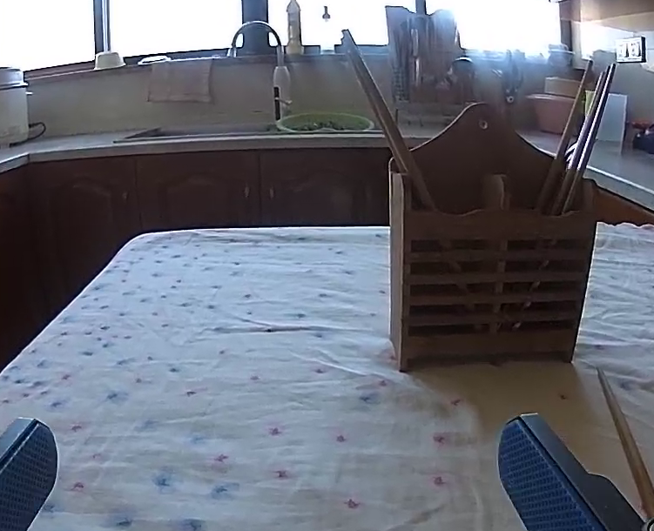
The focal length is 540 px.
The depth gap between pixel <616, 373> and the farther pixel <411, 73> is one hundred thirty-four centimetres.
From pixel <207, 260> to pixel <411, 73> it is one hundred thirty-three centimetres.
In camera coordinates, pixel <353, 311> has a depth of forty-eight centimetres.
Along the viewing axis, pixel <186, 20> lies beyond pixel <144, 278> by one hundred forty-four centimetres.
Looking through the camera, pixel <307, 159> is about one hundred forty-four centimetres away.
